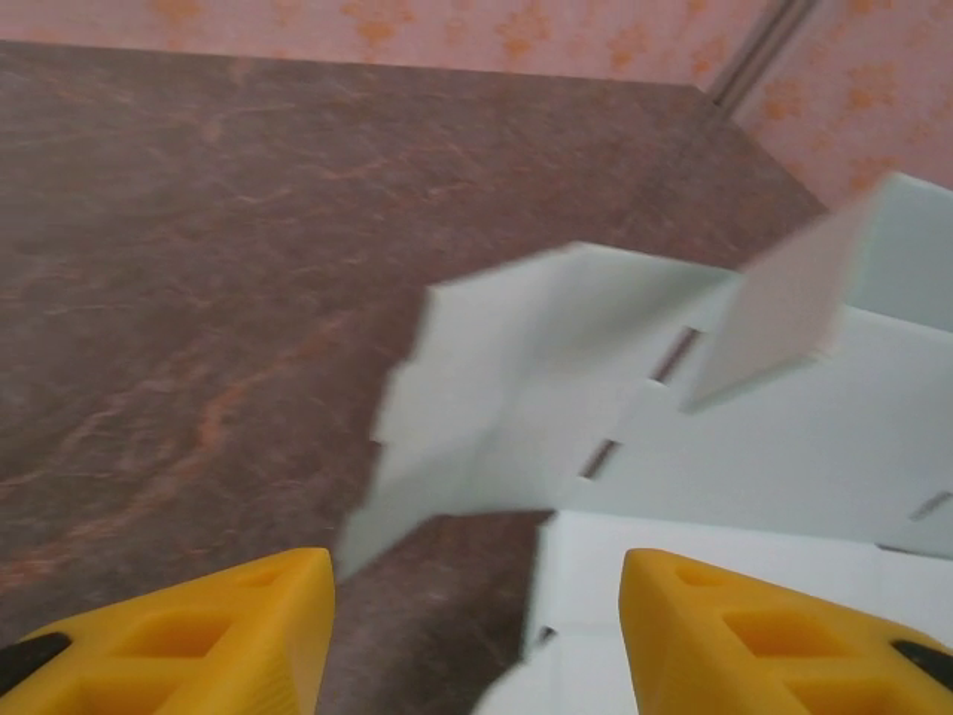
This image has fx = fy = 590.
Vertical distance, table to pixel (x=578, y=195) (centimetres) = 0.0
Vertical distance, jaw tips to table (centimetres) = 13.9
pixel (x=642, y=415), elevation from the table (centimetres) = 10.8
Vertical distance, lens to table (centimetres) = 22.7
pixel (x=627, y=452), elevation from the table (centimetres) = 8.7
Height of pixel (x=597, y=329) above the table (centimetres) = 13.8
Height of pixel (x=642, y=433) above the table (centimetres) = 9.8
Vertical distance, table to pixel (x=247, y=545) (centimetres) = 0.0
